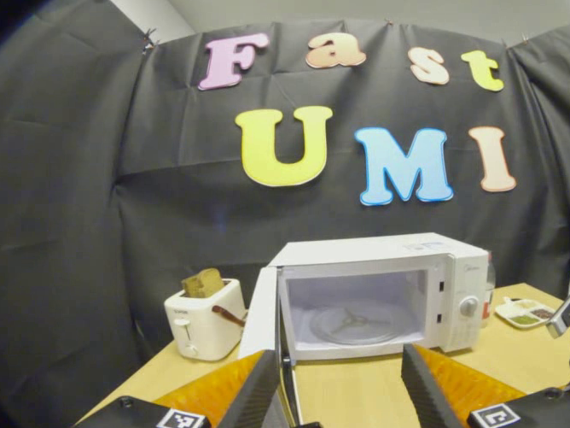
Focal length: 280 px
What's the depth of the spot at 429,137 in this frame? Report lengths in inches. Use a full sentence.
The distance from the camera to the spot at 429,137 comes out to 35.7 in.
please estimate depth for the spot at 180,138
Report lengths in inches. Use a full sentence.
Along the camera's viewing axis, the spot at 180,138 is 37.1 in out.
Measure the spot at 165,366 to the spot at 467,235, straight line. Report lengths in inches. Use a full sentence.
The direct distance between the spot at 165,366 and the spot at 467,235 works out to 43.0 in.
How far from the camera would you say the spot at 221,61 is? Report lengths in inches. Use a full sentence.
The distance from the camera to the spot at 221,61 comes out to 39.0 in.
the spot at 161,391 or the spot at 165,366 nearer to camera
Use a full sentence.
Looking at the spot at 161,391 and the spot at 165,366, what sits nearer the lens is the spot at 161,391.
What's the distance to the spot at 467,235 from the camera position? Report lengths in inches. Use a full sentence.
Seen from the camera, the spot at 467,235 lies at a depth of 33.9 in.
